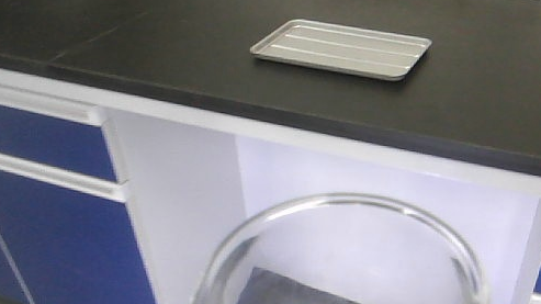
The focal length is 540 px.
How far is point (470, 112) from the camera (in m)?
0.659
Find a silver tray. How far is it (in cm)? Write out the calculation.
Position in the image: (303, 43)
Opposite edges: (266, 37), (417, 60)
Span in pixels = sqrt((417 - 266)^2 + (60 - 37)^2) = 153 px
Actual span: about 23.7 cm
Distance from the camera = focal length * actual span / span in pixels = 540 * 23.7 / 153 = 83.6 cm
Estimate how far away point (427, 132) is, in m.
0.622
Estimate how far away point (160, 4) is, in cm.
97.8
